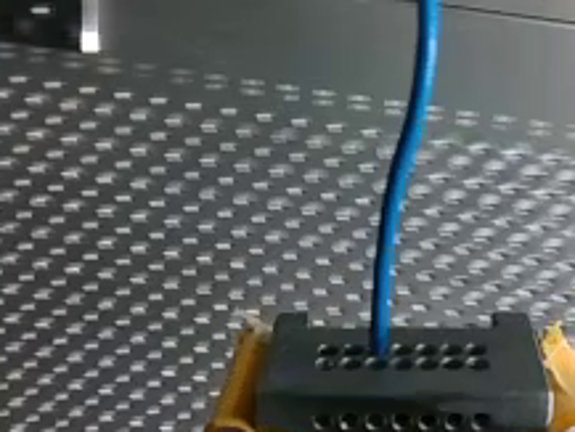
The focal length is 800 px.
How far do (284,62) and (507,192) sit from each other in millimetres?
143

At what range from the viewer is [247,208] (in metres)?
0.471

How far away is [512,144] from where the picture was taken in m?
0.430

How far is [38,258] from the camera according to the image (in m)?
0.507

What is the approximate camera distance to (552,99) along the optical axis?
0.418 metres

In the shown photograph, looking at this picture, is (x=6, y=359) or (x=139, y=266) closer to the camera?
(x=139, y=266)

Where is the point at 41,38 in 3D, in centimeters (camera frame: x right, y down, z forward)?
(-13.2, -9.6, 46.0)

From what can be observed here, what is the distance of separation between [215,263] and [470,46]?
0.638ft

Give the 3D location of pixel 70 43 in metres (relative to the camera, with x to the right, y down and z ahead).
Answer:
(-0.116, -0.093, 0.457)

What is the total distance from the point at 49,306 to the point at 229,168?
149mm

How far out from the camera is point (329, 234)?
46.6 cm

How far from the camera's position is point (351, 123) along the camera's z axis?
444mm

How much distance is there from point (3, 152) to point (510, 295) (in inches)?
12.05

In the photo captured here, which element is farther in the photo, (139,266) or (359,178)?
(139,266)

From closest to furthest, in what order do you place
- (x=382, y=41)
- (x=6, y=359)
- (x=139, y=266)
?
(x=382, y=41) → (x=139, y=266) → (x=6, y=359)

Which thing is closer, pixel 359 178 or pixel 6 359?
pixel 359 178

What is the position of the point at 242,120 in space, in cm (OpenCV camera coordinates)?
(-2.5, -5.3, 45.6)

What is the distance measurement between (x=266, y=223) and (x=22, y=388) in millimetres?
201

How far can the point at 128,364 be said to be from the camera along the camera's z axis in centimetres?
51.8

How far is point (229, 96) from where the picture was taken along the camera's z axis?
45.4cm

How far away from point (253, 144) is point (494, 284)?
16.1 cm

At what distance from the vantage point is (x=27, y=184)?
49.4 centimetres

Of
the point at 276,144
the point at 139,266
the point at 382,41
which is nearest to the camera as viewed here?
the point at 382,41
